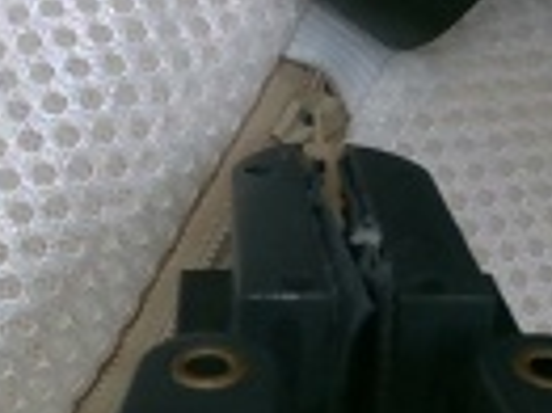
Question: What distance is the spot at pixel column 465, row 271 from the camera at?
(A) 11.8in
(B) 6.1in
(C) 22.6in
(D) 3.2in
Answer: D

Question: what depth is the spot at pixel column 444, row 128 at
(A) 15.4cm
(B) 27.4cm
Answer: A

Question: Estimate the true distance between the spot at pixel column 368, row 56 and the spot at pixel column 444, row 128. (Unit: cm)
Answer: 1.8cm

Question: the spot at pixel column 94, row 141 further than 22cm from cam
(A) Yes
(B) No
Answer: B

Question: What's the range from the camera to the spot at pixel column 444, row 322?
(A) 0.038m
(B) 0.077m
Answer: B

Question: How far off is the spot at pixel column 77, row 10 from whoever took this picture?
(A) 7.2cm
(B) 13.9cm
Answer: B

